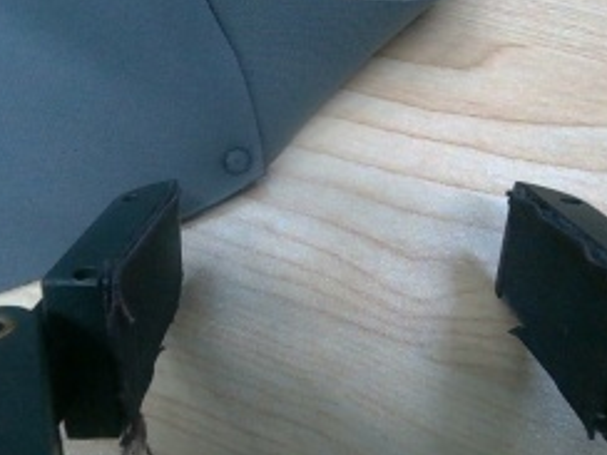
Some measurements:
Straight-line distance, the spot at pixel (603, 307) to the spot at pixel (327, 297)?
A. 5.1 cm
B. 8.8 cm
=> A
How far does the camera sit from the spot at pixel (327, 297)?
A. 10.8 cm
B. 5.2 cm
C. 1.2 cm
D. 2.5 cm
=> A
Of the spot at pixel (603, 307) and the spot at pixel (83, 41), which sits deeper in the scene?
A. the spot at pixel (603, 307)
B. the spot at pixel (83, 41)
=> B
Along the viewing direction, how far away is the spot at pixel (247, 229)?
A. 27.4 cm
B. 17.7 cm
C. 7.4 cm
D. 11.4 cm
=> D
